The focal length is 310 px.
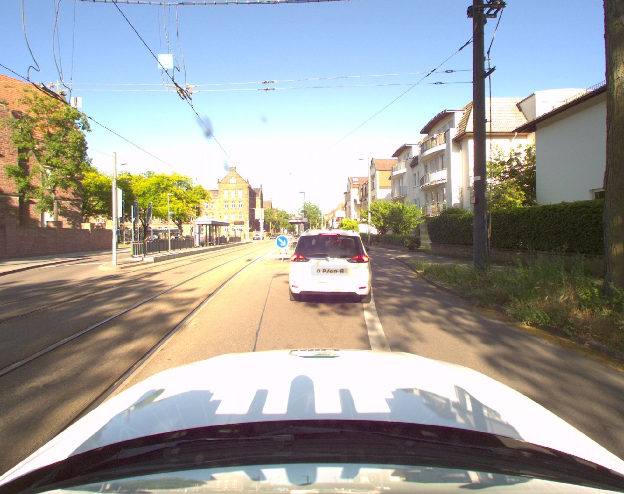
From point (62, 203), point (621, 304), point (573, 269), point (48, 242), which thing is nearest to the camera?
point (621, 304)

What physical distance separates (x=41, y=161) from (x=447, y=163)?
126 ft

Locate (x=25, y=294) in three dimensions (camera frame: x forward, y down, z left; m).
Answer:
(8.58, 1.29, 7.94)

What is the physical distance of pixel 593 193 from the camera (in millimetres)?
16607

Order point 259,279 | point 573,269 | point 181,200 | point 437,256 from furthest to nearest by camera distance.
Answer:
point 181,200 → point 437,256 → point 259,279 → point 573,269

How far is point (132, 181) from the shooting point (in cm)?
5372

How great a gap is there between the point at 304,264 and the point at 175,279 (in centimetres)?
638

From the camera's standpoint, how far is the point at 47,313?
21.1 feet

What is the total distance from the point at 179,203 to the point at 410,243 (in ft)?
138

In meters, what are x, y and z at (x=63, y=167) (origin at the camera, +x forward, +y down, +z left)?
(30.31, -7.87, 24.77)

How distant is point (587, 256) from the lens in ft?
19.0

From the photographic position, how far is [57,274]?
42.5 feet

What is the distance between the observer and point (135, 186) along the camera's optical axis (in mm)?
51808

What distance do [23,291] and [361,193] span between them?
58665 mm

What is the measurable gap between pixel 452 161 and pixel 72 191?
1675 inches

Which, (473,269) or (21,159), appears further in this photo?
(21,159)

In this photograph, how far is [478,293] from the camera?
659 cm

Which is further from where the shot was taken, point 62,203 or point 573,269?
point 62,203

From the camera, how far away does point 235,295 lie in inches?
307

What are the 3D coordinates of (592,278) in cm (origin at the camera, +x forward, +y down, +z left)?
(514, 50, -461)

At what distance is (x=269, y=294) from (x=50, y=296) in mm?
6023

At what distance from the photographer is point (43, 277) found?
11.9 m

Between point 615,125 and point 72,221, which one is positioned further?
point 72,221
